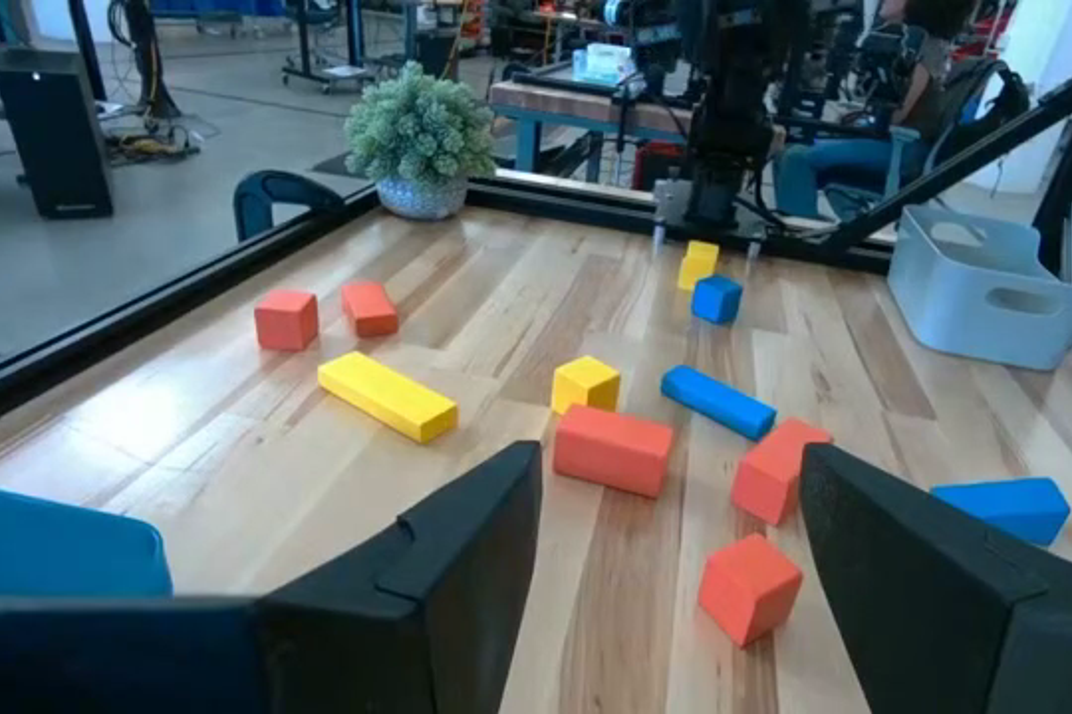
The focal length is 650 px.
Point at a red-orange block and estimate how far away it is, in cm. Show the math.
Pixel: (749, 586)
Endpoints: (717, 551), (781, 622)
Size in the image = √((781 − 717)² + (622 − 551)²) = 96 px
Real size ≈ 4.2 cm
Depth = focal length × real size / size in the image = 650 × 4.2 / 96 = 28.4 cm
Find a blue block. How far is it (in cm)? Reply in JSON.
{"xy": [687, 387], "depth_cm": 43.2}
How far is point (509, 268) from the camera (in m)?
0.60
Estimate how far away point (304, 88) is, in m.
5.37
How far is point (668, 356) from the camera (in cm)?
49.7
